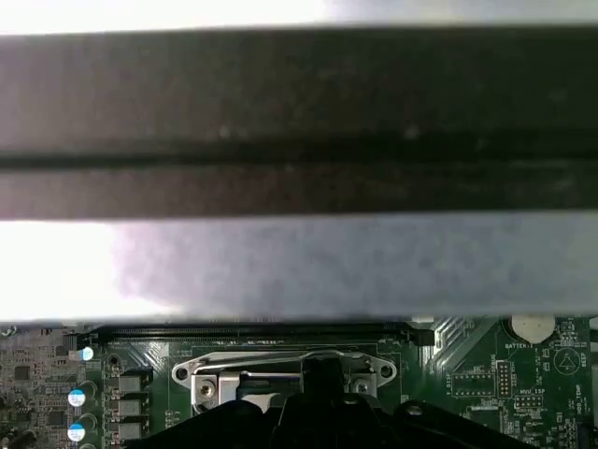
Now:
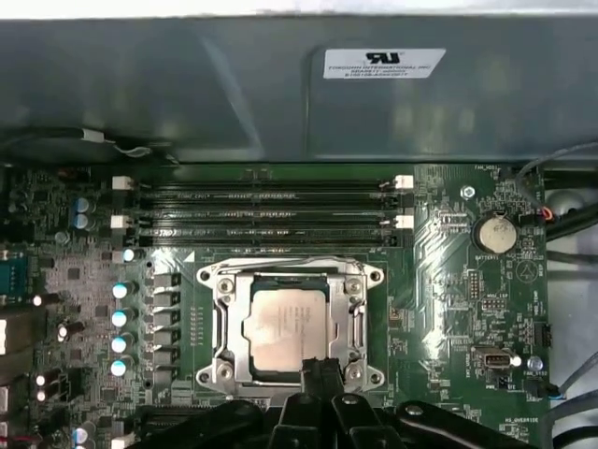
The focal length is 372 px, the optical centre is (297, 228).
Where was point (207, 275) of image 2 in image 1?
[184, 372]
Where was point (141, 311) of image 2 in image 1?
[105, 418]
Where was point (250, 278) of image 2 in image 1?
[236, 379]
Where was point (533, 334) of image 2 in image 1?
[576, 437]
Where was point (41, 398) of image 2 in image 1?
out of view
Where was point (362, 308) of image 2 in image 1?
hidden
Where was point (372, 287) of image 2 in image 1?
[383, 385]
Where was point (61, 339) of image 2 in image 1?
out of view
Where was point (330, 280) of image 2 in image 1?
hidden
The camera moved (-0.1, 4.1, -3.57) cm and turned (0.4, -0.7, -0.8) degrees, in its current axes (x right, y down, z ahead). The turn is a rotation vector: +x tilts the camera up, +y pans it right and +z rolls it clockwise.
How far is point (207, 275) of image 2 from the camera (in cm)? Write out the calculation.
Same point in image 1: (184, 372)
Lens distortion: small
Without the rotation = (184, 372) rotated by (-0.4, 0.7, 0.8) degrees = (187, 373)
Shift in y = 373 - 275 = 98 px
Pixels from centre = 373 - 228 = 145 px
Depth = (focal length × move down - pixels from centre × move ahead) / shift = (372 × 4.1 - 145 × (-3.57)) / 98 = (1525.2 - (-517.65)) / 98 = 2042.85 / 98 = 20.8 cm
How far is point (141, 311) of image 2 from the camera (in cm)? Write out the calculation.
Same point in image 1: (105, 418)
Lens distortion: small
Without the rotation = (105, 418) rotated by (-0.4, 0.7, 0.8) degrees = (107, 417)
Shift in y = 417 - 311 = 106 px
Pixels from centre = 417 - 228 = 189 px
Depth = (focal length × move down - pixels from centre × move ahead) / shift = (372 × 4.1 - 189 × (-3.57)) / 106 = (1525.2 - (-674.73)) / 106 = 2199.93 / 106 = 20.8 cm
